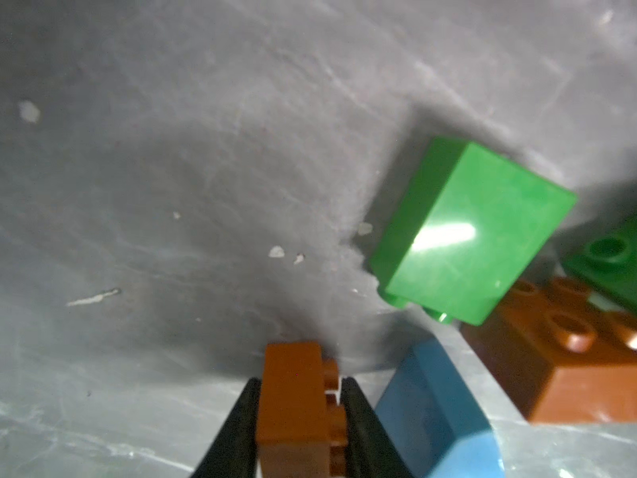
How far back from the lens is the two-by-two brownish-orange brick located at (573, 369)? 0.06 m
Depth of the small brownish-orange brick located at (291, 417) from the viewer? 0.07 m
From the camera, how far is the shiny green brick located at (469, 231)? 0.07 m
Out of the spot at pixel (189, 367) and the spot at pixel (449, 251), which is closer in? the spot at pixel (449, 251)
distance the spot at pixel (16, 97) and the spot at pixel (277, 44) 0.06 m
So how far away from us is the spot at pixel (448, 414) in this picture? 0.08 m
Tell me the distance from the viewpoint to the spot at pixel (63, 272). 0.08 m
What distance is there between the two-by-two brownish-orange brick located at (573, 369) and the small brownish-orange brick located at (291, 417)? 0.07 m
